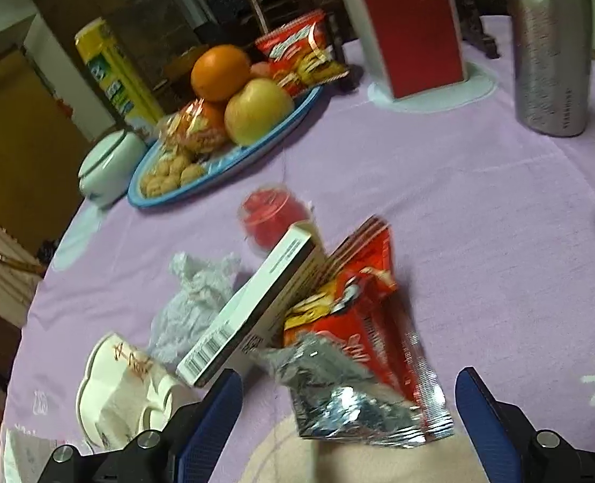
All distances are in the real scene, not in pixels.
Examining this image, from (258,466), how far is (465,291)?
0.151m

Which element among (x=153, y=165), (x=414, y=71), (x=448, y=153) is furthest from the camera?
(x=153, y=165)

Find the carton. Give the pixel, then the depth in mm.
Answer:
(263, 308), 169 mm

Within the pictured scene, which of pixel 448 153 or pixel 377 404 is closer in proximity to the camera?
pixel 377 404

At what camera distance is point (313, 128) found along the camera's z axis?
0.352 m

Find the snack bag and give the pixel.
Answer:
[369, 361]

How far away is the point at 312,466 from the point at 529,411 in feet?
0.362

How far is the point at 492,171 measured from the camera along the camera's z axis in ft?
0.688

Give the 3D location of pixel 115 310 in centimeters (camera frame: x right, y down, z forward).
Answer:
(-19.3, 6.4, 30.2)

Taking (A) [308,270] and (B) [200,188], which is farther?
(B) [200,188]

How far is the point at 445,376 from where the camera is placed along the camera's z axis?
13.9 cm

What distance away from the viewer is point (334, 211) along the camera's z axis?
24.8 centimetres

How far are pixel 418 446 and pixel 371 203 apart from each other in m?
0.168

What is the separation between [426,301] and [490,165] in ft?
0.419

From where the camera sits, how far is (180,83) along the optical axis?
181.7 cm

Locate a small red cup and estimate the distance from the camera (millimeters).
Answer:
(272, 214), 229 millimeters

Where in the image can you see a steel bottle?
(550, 29)

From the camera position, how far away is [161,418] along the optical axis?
0.517ft

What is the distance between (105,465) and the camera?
0.064m

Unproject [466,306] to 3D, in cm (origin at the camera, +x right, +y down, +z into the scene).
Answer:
(9.0, 3.3, 15.7)

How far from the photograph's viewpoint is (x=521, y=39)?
17.9cm
